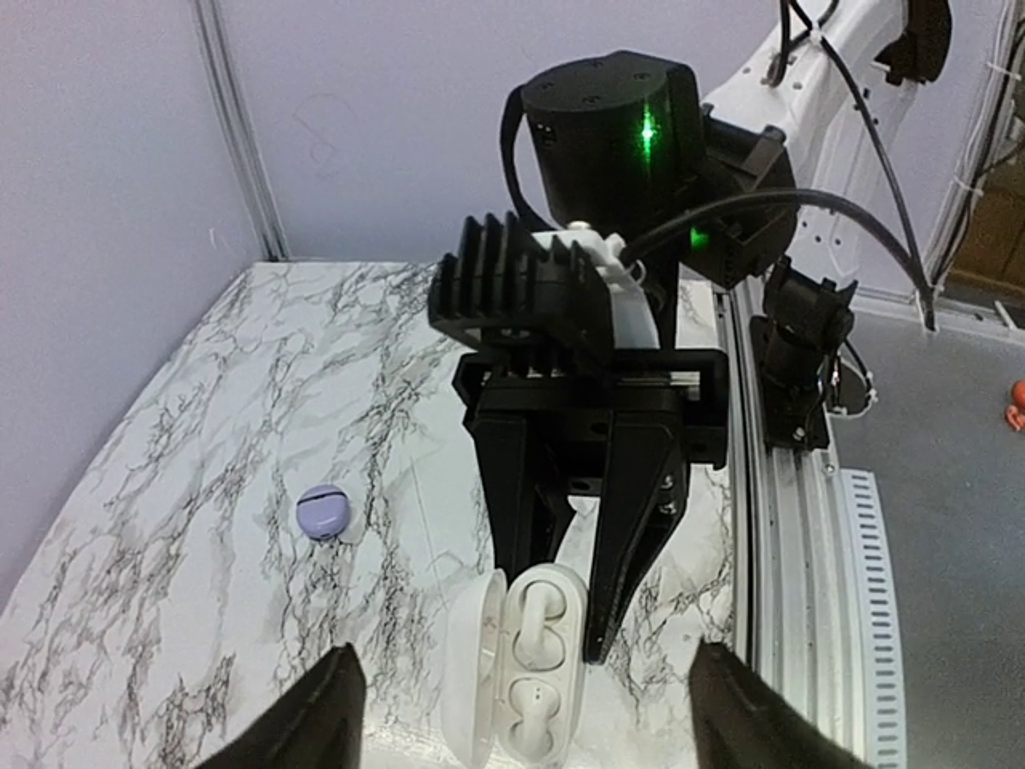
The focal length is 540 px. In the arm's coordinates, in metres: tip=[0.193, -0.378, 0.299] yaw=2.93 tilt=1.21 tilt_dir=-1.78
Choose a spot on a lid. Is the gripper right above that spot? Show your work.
Lid: at (474, 616)
Spot straight below the gripper: (534, 731)
Offset right in the picture: about -0.016 m
Offset up in the picture: about 0.029 m
Picture right, in the arm's axes = (cos(yaw), sin(yaw)) = (cos(2.93), sin(2.93)) = (-0.978, 0.210)
Picture up, in the arm's axes = (-sin(yaw), cos(yaw)) = (-0.210, -0.978)
Move = offset right * picture right + offset up * picture up = -0.016 * (-0.978, 0.210) + 0.029 * (-0.210, -0.978) = (0.010, -0.032) m
Target = tip + move = (0.193, -0.378) + (0.010, -0.032) = (0.203, -0.410) m
Length of the move = sqrt(0.010^2 + (-0.032)^2) = 0.034 m
Lined up (within 0.02 m)? 0.034 >= 0.02, so no
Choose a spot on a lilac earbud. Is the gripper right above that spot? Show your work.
Lilac earbud: at (322, 511)
Spot straight below the gripper: (534, 731)
Offset right in the picture: about -0.182 m
Offset up in the picture: about 0.210 m
Picture right, in the arm's axes = (cos(yaw), sin(yaw)) = (cos(2.93), sin(2.93)) = (-0.978, 0.210)
Picture up, in the arm's axes = (-sin(yaw), cos(yaw)) = (-0.210, -0.978)
Move = offset right * picture right + offset up * picture up = -0.182 * (-0.978, 0.210) + 0.210 * (-0.210, -0.978) = (0.134, -0.244) m
Target = tip + move = (0.193, -0.378) + (0.134, -0.244) = (0.327, -0.622) m
Length of the move = sqrt(0.134^2 + (-0.244)^2) = 0.278 m
Lined up (within 0.02 m)? 0.278 >= 0.02, so no
